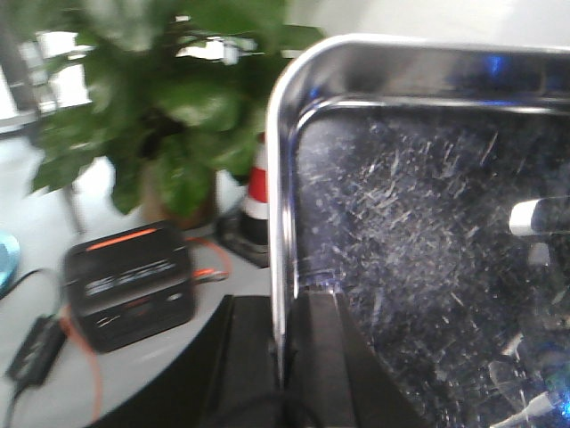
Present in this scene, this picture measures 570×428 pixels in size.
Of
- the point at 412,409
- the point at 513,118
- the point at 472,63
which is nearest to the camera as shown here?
the point at 412,409

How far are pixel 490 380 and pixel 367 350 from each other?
0.399 ft

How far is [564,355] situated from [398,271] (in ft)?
0.270

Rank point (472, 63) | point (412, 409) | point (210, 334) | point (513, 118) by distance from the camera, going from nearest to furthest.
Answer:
point (412, 409)
point (210, 334)
point (472, 63)
point (513, 118)

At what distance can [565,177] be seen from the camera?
0.644ft

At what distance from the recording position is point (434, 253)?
178 millimetres

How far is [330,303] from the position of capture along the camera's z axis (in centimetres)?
10.3

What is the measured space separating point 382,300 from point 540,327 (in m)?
0.072

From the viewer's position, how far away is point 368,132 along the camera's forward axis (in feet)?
0.577

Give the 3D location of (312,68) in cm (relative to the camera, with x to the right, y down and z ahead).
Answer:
(1.2, -4.1, 14.3)

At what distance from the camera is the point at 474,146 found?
191 millimetres

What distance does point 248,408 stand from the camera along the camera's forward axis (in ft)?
0.244

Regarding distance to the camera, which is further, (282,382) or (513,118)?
(513,118)

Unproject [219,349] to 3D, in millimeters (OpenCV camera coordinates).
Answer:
(-11, 31, 87)

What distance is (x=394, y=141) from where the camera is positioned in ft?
0.593

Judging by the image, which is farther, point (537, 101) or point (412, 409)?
point (537, 101)

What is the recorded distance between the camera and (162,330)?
1023 mm

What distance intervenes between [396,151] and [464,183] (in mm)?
33

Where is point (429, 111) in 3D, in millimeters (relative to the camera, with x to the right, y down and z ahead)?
(66, -35, 188)

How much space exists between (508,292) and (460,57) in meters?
0.098

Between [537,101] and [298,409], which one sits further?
[537,101]

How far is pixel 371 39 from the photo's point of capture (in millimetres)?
139

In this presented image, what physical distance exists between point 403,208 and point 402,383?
0.226ft
